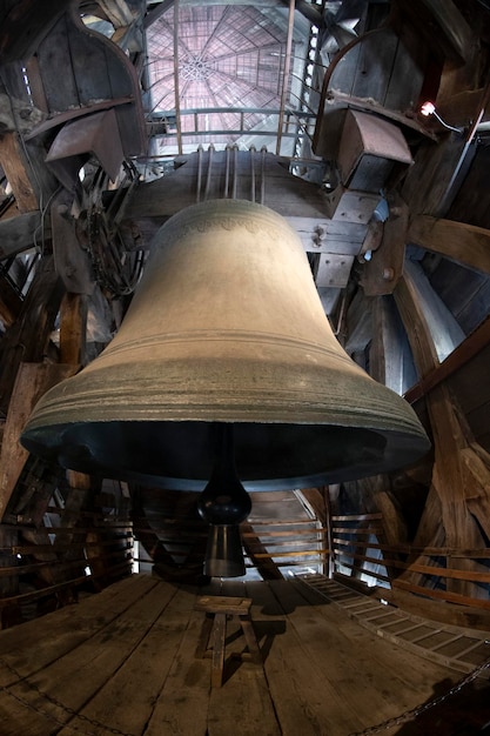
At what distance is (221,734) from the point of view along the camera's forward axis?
3.84 feet

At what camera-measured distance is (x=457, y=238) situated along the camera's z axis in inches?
103

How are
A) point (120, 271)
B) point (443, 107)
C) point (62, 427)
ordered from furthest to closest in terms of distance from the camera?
point (120, 271), point (443, 107), point (62, 427)

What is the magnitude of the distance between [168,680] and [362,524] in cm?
267

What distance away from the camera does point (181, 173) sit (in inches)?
147

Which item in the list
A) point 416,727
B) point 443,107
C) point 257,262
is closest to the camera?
point 416,727

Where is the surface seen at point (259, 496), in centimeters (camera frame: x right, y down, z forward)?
(19, 178, 534)

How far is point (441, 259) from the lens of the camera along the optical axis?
11.2 feet

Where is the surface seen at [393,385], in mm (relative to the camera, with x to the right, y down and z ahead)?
(1345, 155, 3516)

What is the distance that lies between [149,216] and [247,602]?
319 centimetres

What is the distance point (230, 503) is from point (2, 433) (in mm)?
1692

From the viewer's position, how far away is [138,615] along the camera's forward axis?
2.37m

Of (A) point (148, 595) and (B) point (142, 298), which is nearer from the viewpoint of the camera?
(B) point (142, 298)

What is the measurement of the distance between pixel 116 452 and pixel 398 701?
190cm

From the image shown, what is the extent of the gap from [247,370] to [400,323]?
9.74 ft

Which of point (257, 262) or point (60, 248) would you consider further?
point (60, 248)

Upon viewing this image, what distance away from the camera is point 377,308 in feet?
12.5

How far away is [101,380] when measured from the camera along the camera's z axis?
53.4 inches

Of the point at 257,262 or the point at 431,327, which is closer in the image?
the point at 257,262

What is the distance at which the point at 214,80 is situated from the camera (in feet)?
24.9

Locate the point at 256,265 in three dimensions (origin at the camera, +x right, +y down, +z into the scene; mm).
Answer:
(63, -553, 2082)

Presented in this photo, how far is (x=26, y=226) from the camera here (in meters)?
3.25

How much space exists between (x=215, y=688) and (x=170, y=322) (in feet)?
4.78
